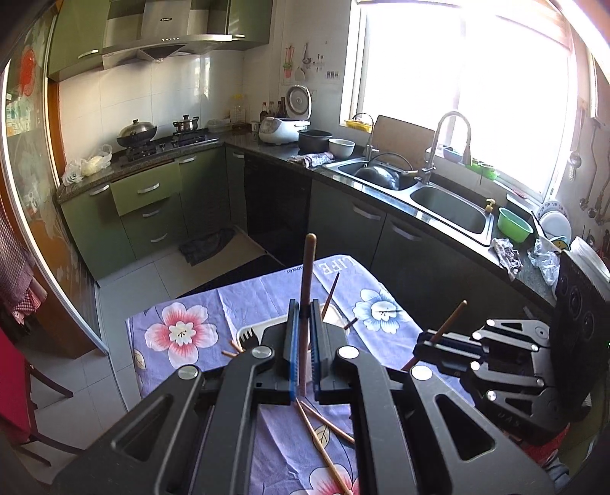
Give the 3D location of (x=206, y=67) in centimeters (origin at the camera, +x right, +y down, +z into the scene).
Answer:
(-87.0, -164.6, 150.5)

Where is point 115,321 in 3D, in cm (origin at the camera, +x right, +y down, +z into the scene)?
(-123.5, 47.2, 112.8)

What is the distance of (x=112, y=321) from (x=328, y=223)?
151.3 centimetres

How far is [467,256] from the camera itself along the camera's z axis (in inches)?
25.38

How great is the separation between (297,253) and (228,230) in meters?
0.84

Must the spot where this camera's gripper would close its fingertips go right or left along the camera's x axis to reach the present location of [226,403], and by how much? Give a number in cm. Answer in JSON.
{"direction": "left", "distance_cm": 2.2}

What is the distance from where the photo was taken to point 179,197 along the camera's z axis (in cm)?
149.3

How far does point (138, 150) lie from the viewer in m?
1.29

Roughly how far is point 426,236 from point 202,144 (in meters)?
1.49

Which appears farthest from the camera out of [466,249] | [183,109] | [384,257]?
[183,109]

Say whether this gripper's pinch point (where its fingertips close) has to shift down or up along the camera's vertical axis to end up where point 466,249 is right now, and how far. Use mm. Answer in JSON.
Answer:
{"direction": "up", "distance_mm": 35}

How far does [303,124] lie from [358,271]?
3.893 ft

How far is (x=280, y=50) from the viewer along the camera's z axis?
1.41 metres

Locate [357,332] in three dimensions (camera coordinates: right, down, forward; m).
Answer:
(0.118, 0.181, 0.478)

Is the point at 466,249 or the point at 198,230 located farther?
the point at 198,230

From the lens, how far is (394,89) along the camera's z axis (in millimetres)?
1163

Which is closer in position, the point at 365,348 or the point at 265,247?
the point at 365,348

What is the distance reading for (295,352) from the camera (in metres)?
0.08

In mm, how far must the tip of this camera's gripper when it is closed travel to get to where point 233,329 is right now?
386

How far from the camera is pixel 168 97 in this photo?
144.2cm

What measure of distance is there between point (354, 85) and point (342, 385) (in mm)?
1755

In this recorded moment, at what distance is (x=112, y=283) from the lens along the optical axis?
1364mm

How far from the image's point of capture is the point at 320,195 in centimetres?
107.3

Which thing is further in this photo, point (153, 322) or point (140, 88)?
point (140, 88)

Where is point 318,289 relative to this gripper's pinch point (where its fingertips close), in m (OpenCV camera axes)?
(0.038, 0.064, 0.441)

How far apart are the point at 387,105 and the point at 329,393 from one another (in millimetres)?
1642

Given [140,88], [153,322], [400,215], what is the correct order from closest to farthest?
[153,322] → [400,215] → [140,88]
